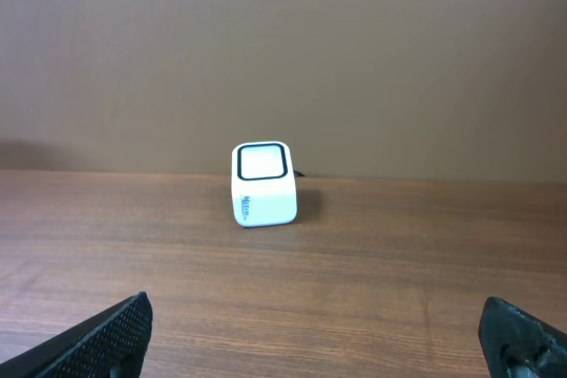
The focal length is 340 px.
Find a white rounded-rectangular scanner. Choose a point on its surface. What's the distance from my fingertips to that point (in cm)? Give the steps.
Where the fingertips would meet: pixel (315, 313), depth ≈ 9.5 cm
White rounded-rectangular scanner: pixel (261, 172), depth ≈ 49.7 cm
Forward = object depth - fingertip depth = 49.7 - 9.5 = 40.2 cm
Right of the fingertips ≈ -7.8 cm
Down from the fingertips ≈ -5.7 cm
Distance = sqrt(forward^2 + right^2 + down^2) = sqrt(40.2^2 + (-7.8)^2 + (-5.7)^2) = 41.3 cm
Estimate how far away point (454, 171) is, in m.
0.612
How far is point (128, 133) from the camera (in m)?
0.657
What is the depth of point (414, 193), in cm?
57.5
